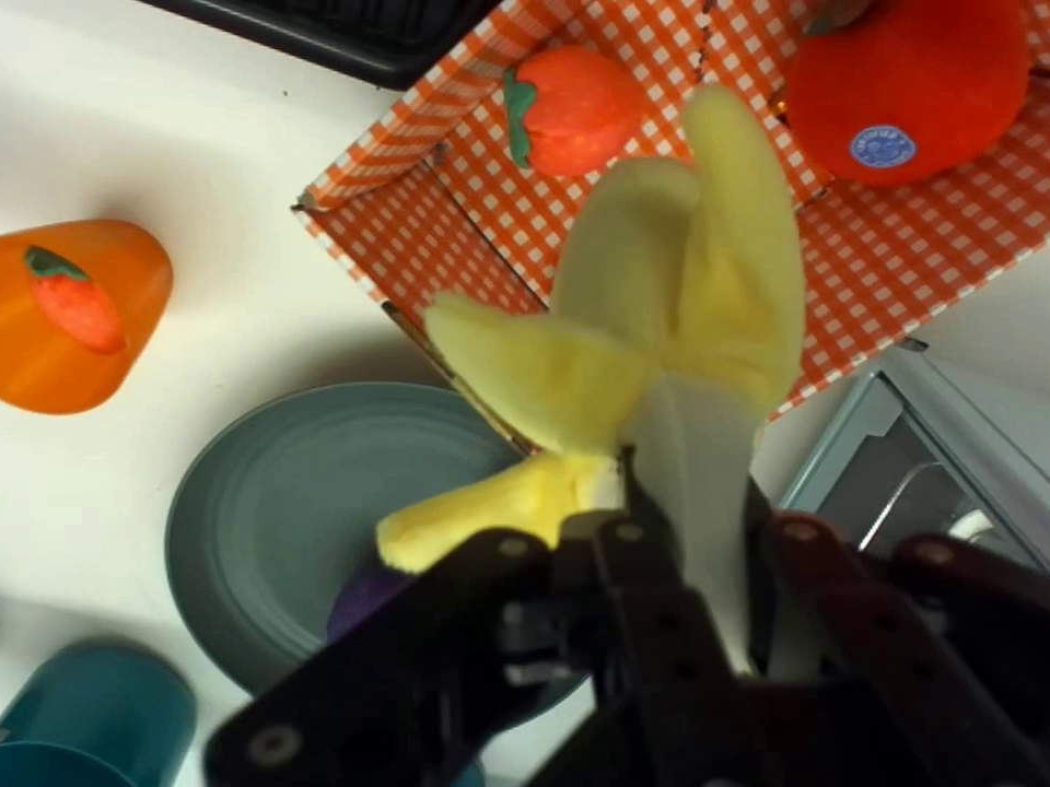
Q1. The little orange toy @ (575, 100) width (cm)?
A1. Roughly 5.3 centimeters

